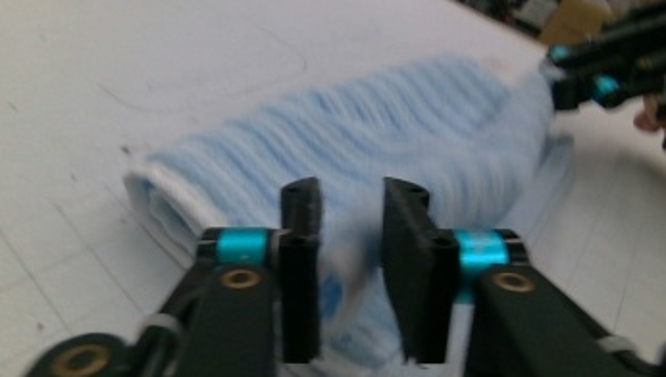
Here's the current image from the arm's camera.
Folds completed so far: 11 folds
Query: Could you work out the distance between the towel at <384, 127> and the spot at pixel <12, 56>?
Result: 20.3cm.
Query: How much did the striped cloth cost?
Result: Can't tell from the photo
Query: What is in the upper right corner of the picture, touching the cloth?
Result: It is another black robot gripper with bright blue-green parts.
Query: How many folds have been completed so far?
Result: 11 folds have been completed so far.
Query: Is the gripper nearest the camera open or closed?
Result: Partly open
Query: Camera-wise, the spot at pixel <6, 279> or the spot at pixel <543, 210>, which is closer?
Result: The spot at pixel <6, 279>.
